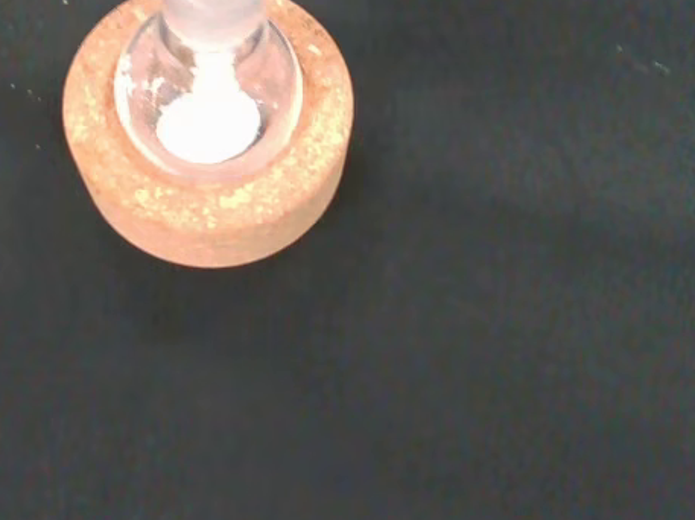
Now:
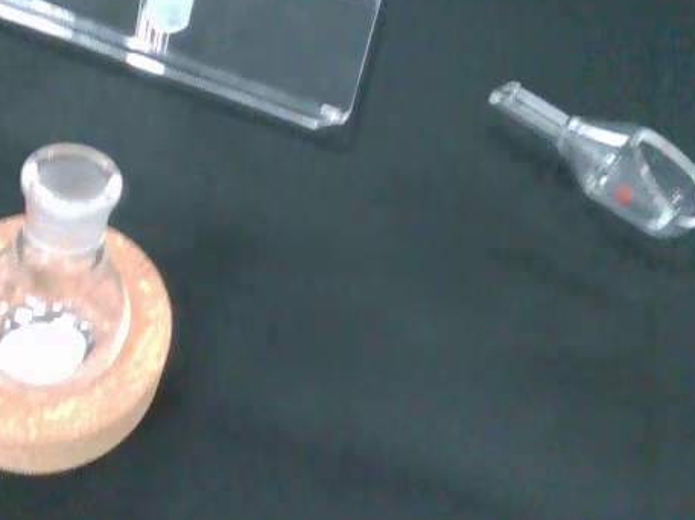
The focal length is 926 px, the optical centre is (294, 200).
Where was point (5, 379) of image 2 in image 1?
[171, 167]
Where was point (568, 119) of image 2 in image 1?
out of view
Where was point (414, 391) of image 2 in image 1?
[651, 144]
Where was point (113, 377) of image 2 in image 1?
[292, 156]
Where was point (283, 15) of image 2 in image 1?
out of view
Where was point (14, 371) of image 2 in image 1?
[180, 157]
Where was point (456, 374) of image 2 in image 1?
out of view
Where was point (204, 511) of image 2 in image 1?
[413, 296]
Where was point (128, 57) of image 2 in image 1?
out of view
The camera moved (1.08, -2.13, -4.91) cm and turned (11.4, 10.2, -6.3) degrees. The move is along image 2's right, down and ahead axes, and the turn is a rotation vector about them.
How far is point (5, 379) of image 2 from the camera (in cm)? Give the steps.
Match in image 1: (171, 167)
Lens distortion: small
Corrected for the turn = (171, 167) rotated by (-11.4, -10.2, 6.3) degrees = (-11, 332)
Disparity in y = 332 - 379 = -47 px
Pixels from centre = 332 - 200 = 132 px
Depth = (focal length · move down - pixels from centre · move ahead) / disparity = (926 · (-2.13) - 132 · (-4.91)) / (-47) = (-1972.38 - (-648.12)) / (-47) = -1324.26 / (-47) = 28.2 cm
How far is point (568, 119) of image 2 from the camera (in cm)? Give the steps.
Match in image 1: out of view, so can't triangulate
Depth ≈ 43.0 cm
